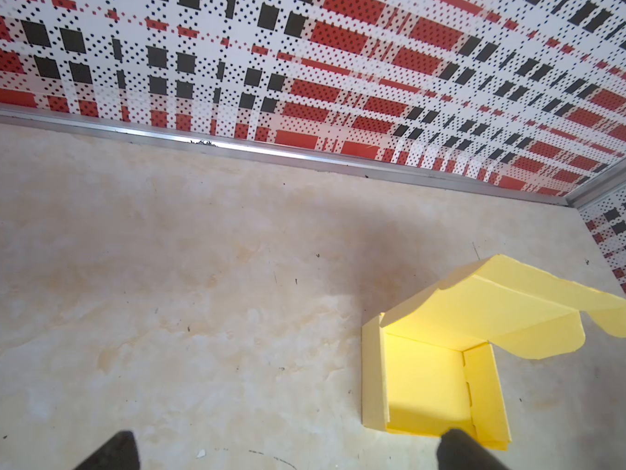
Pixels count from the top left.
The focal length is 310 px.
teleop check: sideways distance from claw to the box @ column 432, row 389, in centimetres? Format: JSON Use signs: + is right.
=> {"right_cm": 17.2}
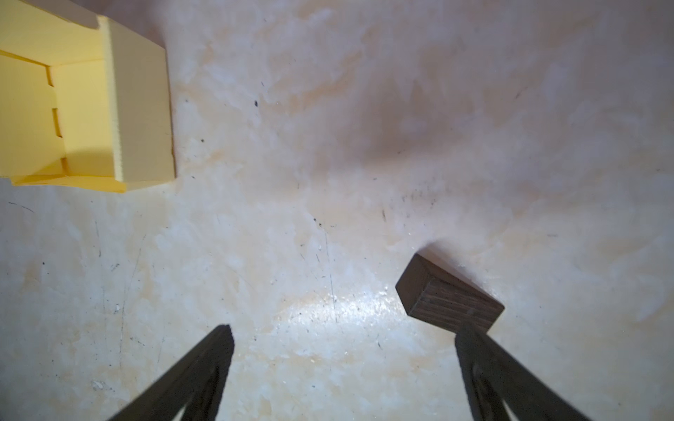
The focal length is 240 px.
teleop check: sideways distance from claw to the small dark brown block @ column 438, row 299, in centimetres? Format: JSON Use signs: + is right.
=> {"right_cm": 6.1}
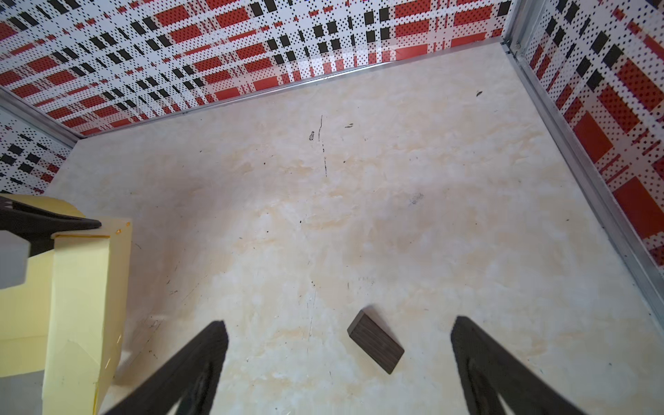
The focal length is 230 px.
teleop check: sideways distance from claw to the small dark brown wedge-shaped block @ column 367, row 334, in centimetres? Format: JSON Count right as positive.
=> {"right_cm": 3.8}
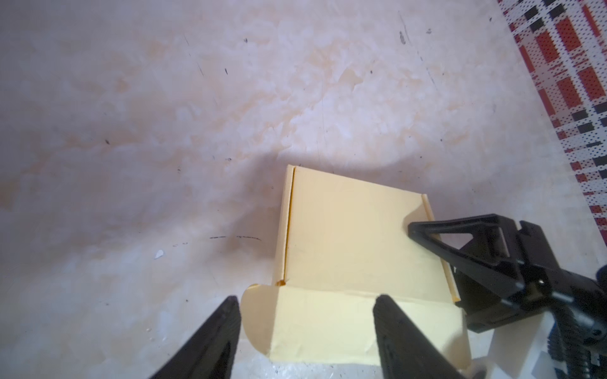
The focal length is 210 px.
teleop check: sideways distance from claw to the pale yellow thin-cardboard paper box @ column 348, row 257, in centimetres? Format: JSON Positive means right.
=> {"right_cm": 3.5}
